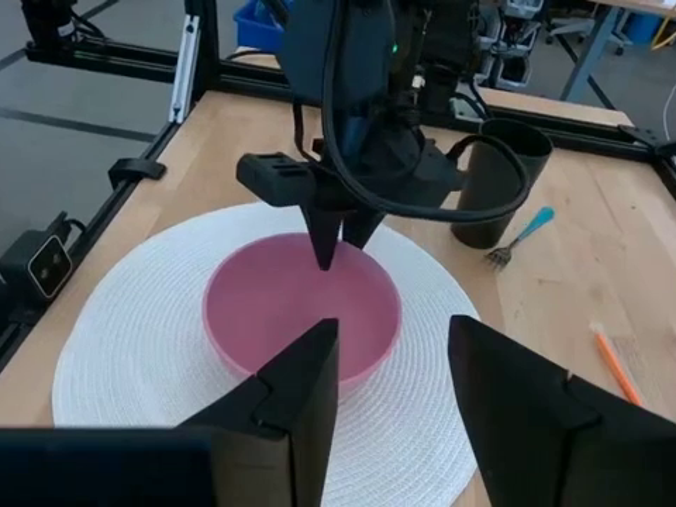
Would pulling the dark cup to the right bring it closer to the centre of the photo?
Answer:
No
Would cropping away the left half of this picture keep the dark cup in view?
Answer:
Yes
